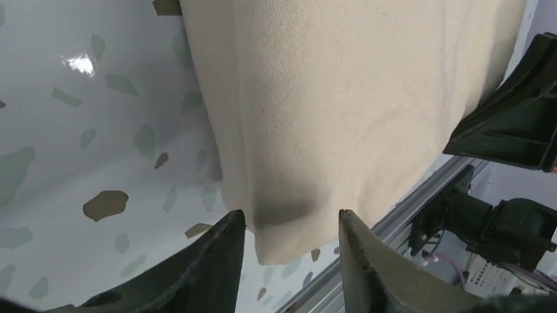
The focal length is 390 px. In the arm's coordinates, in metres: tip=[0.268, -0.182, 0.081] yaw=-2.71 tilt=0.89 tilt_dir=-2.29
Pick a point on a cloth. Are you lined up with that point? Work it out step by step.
Cloth: pixel (350, 32)
Spot straight below the gripper: (286, 209)
Error right in the picture ≈ 0.039 m
Error up in the picture ≈ 0.061 m
Picture right, in the arm's axes = (cos(yaw), sin(yaw)) = (cos(-2.71), sin(-2.71)) = (-0.908, -0.418)
Picture up, in the arm's axes = (-sin(yaw), cos(yaw)) = (0.418, -0.908)
Move = error right * picture right + error up * picture up = 0.039 * (-0.908, -0.418) + 0.061 * (0.418, -0.908) = (-0.010, -0.072) m
New position = tip + move = (0.268, -0.182) + (-0.010, -0.072) = (0.258, -0.254) m
Length of the move = sqrt((-0.010)^2 + (-0.072)^2) = 0.073 m
Lined up (within 0.02 m)? 0.073 >= 0.02, so no
